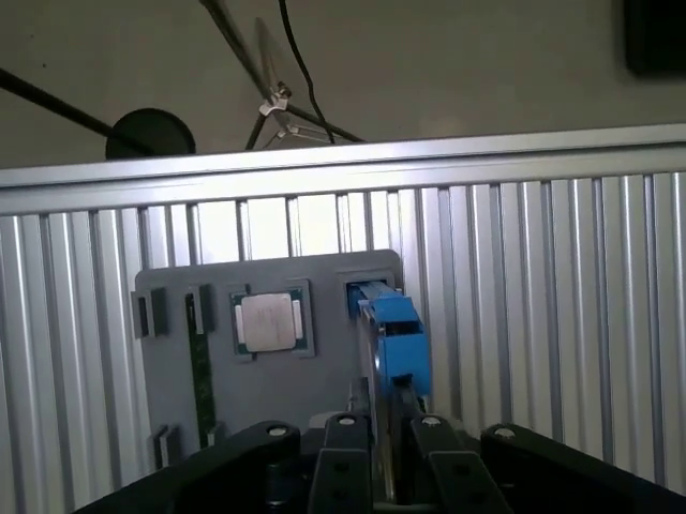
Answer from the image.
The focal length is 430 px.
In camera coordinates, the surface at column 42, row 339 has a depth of three hundred thirty-two millimetres.
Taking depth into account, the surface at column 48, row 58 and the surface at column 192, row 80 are three hundred ninety millimetres apart.
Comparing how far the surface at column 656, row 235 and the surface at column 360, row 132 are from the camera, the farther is the surface at column 360, row 132.
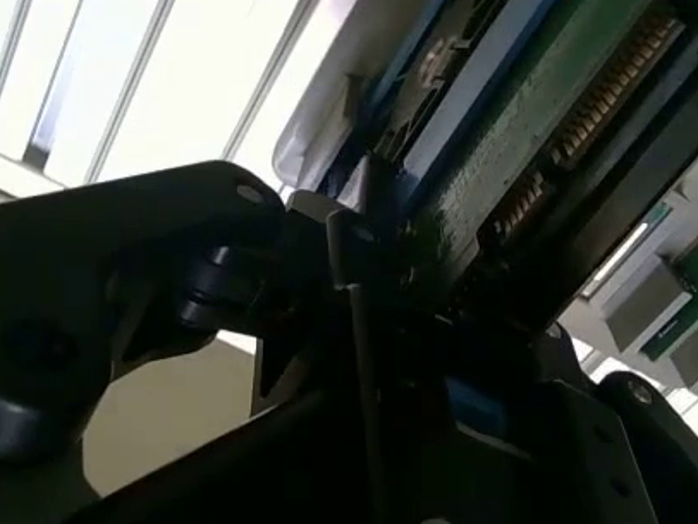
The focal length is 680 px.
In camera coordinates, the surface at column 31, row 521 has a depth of sixty-five millimetres.
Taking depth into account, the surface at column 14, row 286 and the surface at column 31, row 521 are twenty-six millimetres apart.
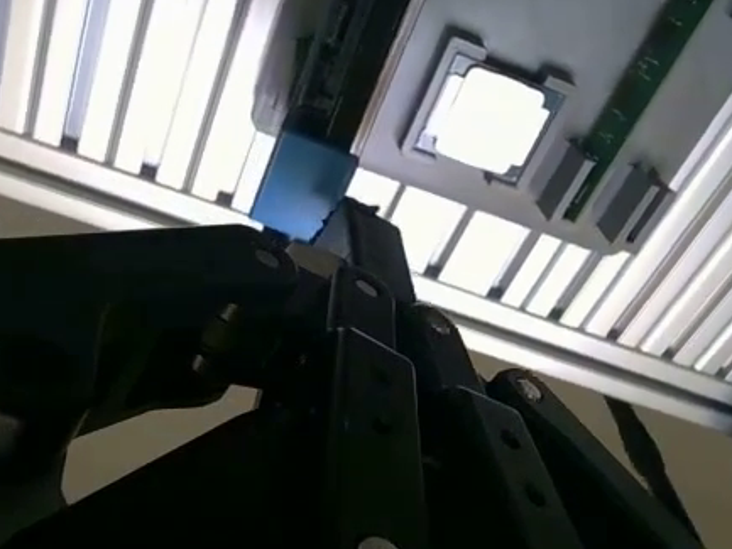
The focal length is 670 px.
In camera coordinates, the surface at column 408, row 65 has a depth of two hundred ninety-six millimetres.
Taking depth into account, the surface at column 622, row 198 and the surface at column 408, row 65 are one hundred twenty-three millimetres apart.
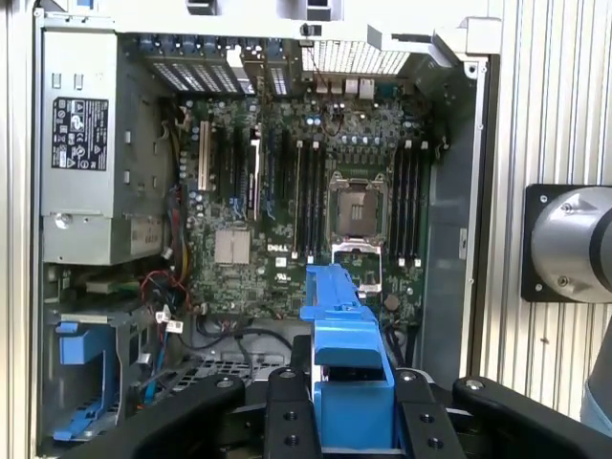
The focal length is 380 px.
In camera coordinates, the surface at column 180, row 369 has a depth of four hundred seventy-seven millimetres.
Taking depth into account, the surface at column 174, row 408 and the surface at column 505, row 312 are five hundred thirty-six millimetres apart.
